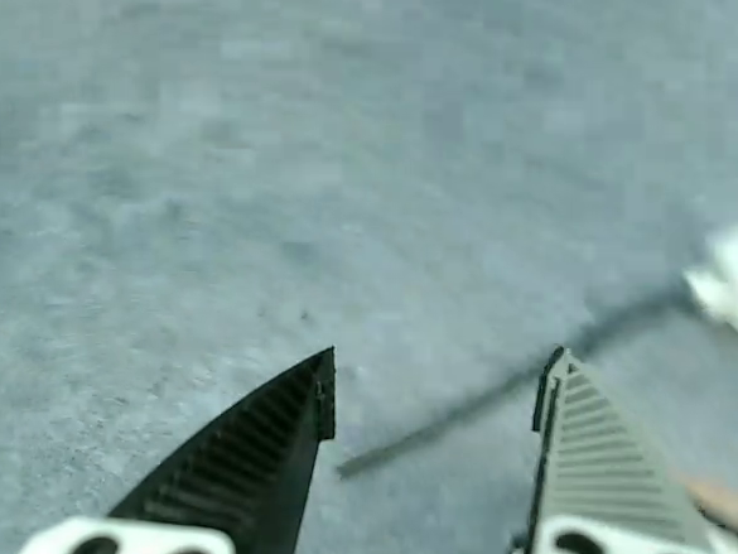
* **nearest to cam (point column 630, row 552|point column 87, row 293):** point column 630, row 552
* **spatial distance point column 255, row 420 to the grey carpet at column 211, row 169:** 10 centimetres
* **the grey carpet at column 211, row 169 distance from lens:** 18 centimetres
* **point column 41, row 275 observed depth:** 19 centimetres
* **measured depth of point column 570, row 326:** 20 centimetres
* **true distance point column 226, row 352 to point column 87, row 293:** 5 centimetres
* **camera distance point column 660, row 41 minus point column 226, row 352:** -4 centimetres
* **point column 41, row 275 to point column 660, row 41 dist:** 20 centimetres
